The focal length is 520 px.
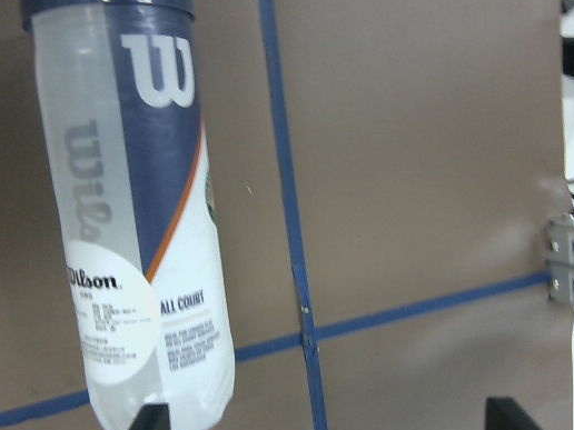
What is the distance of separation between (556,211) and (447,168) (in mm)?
115

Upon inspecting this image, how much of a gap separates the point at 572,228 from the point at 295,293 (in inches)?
8.76

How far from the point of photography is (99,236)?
0.740ft

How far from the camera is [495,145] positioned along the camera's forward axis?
38.8cm

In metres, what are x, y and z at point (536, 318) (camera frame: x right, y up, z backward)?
(0.206, -0.085, -0.424)

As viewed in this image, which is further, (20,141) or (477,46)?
(477,46)

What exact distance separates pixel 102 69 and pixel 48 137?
0.042 m

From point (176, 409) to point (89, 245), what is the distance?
0.287ft

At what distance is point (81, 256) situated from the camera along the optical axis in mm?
231

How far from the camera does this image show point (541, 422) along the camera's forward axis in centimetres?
44.1

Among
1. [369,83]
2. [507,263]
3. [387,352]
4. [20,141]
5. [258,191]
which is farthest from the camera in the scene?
[507,263]

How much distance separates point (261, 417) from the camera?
1.110ft

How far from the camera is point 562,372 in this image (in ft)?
1.457

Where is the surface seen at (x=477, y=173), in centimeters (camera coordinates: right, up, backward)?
(14.2, 3.0, -38.5)

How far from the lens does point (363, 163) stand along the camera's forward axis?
34.7 cm

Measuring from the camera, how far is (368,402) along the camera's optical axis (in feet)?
1.213

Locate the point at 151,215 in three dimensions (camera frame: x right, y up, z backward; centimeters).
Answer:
(-5.9, 0.0, -22.6)

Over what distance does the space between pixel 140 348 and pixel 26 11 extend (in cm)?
15.3

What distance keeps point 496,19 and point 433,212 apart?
14.7 centimetres

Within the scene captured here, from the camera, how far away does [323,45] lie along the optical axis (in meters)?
0.327

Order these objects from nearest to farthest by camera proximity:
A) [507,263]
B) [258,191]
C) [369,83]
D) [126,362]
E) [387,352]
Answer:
[126,362], [258,191], [369,83], [387,352], [507,263]

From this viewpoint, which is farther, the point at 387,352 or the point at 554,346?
the point at 554,346
